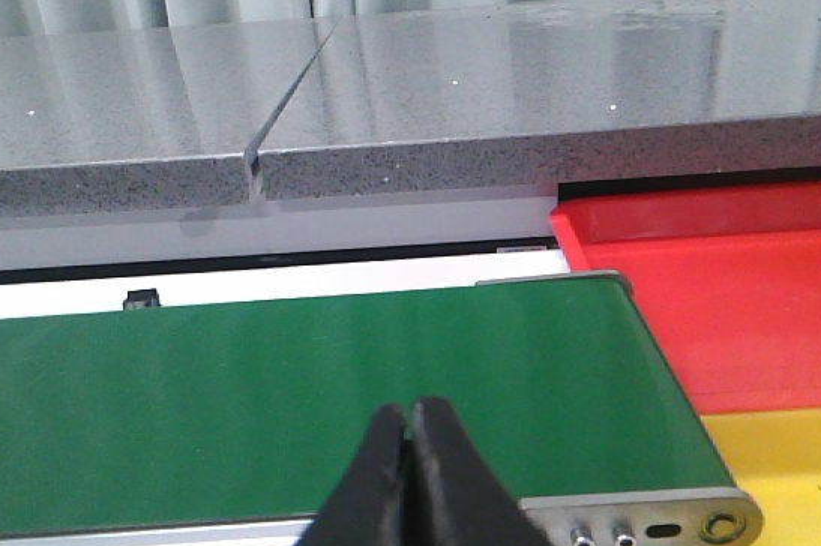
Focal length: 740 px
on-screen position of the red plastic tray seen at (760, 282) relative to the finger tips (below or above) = above
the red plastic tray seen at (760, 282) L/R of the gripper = right
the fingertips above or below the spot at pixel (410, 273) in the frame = below
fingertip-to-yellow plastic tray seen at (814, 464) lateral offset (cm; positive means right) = 17.9
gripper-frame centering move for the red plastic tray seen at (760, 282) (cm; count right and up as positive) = 23.0, -11.7
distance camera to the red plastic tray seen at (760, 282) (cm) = 49.2
